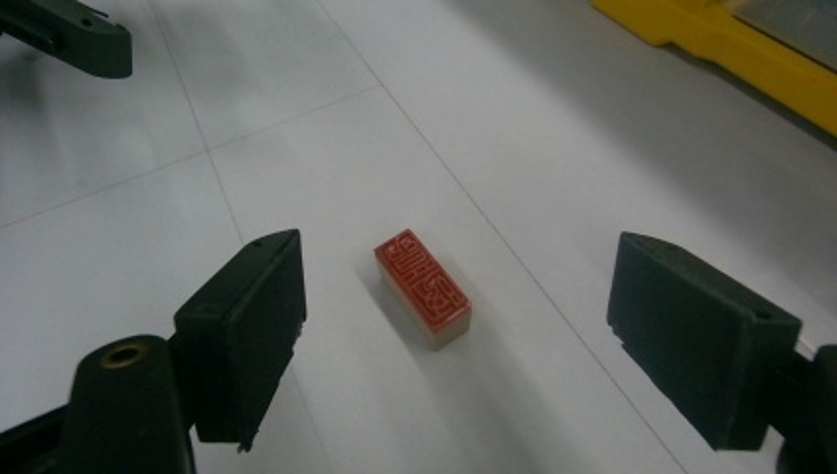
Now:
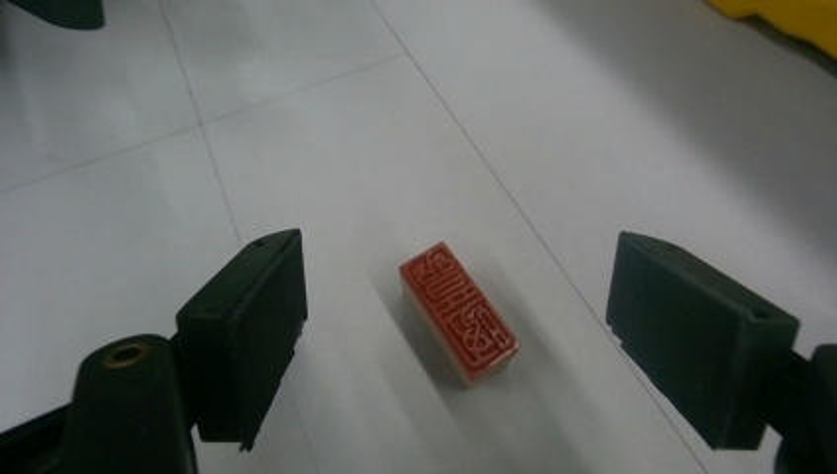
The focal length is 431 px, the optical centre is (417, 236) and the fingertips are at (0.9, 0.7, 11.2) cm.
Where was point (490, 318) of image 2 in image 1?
[447, 284]
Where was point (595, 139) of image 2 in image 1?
[541, 146]
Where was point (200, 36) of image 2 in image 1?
[205, 79]
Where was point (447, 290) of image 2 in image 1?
[412, 264]
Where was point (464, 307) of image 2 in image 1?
[426, 276]
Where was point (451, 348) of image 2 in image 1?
[415, 309]
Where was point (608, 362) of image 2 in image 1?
[553, 323]
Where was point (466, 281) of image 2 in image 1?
[427, 257]
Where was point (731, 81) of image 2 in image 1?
[653, 96]
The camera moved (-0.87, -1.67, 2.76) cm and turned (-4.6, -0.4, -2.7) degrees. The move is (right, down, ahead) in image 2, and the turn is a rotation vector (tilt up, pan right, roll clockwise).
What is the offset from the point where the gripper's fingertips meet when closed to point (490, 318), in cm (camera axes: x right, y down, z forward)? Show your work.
Same point in image 1: (447, 284)
Lens distortion: small
Corrected for the turn = (447, 284) rotated by (4.6, 0.4, 2.7) degrees = (448, 251)
Shift in y = 251 - 318 = -67 px
Pixels from centre = 251 - 236 = 15 px
Depth = (focal length × move down - pixels from centre × move ahead) / shift = (431 × (-1.67) - 15 × 2.76) / (-67) = (-719.77 - 41.4) / (-67) = -761.17 / (-67) = 11.4 cm
Right of the camera = (x - centre x) × depth / focal length = (490 - 417) × 11.4 / 431 = 1.9 cm
Down from the camera = (y - centre y) × depth / focal length = (318 - 236) × 11.4 / 431 = 2.2 cm
Offset = (right, down, depth) - fingertips = (1.9, 2.2, 11.4) - (0.9, 0.7, 11.2) = (1.0, 1.5, 0.2) cm
Between the fingers? maybe
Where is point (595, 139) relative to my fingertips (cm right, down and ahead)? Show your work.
Same point in image 1: (541, 146)
Lens distortion: small
Corrected for the turn = (541, 146) rotated by (4.6, 0.4, 2.7) degrees = (552, 115)
Shift in x = 552 - 595 = -43 px
Pixels from centre = 552 - 417 = 135 px
Depth = (focal length × move right - pixels from centre × move ahead) / shift = (431 × (-0.87) - 135 × 2.76) / (-43) = (-374.97 - 372.6) / (-43) = -747.57 / (-43) = 17.4 cm
Right of the camera = (x - centre x) × depth / focal length = (595 - 417) × 17.4 / 431 = 7.2 cm
Down from the camera = (y - centre y) × depth / focal length = (139 - 236) × 17.4 / 431 = -3.9 cm
Offset = (right, down, depth) - fingertips = (7.2, -3.9, 17.4) - (0.9, 0.7, 11.2) = (6.3, -4.6, 6.2) cm
Between the fingers? no
